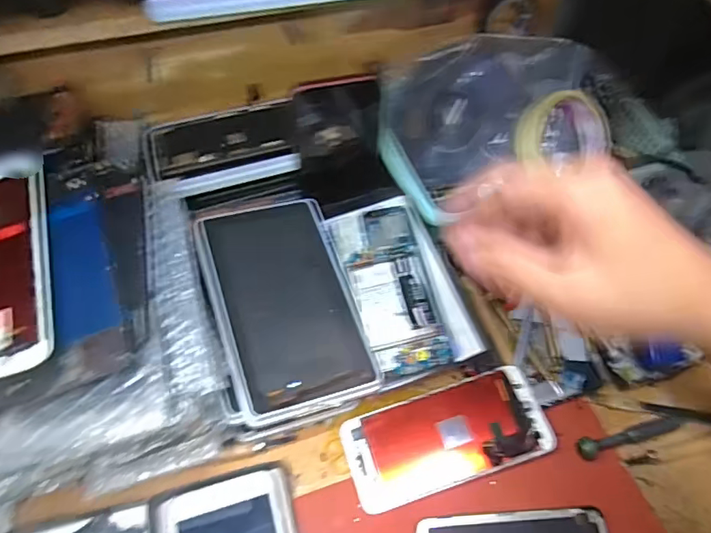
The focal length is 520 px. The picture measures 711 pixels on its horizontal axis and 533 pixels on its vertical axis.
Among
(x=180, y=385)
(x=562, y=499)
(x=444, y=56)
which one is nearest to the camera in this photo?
(x=180, y=385)

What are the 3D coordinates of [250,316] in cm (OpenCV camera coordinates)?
(-7.8, 3.9, 39.6)

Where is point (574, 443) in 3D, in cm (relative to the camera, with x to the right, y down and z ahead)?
(17.4, 14.1, 39.2)

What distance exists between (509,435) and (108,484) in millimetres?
295

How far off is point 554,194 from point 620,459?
26.8 cm

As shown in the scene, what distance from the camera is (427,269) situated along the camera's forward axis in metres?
0.437

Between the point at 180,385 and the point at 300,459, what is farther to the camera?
the point at 300,459

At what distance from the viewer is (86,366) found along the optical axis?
0.981 feet

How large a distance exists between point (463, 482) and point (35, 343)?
0.293 meters

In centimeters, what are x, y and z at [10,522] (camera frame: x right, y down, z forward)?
(-24.9, 18.7, 38.1)

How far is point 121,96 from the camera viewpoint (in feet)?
1.663

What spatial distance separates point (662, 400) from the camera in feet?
1.378

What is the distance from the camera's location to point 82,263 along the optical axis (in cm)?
33.4

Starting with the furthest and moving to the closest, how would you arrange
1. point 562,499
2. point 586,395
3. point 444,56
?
1. point 444,56
2. point 586,395
3. point 562,499

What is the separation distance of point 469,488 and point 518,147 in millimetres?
301

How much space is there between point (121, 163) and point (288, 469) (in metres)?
0.251

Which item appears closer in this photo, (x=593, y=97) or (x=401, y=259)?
(x=401, y=259)

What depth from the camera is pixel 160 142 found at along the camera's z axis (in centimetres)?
49.4

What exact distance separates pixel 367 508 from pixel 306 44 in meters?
0.402

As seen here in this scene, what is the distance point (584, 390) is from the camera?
429 millimetres

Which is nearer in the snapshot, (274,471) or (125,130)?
(274,471)

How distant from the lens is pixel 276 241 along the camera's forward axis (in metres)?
0.435

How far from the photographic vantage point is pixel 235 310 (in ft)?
1.301
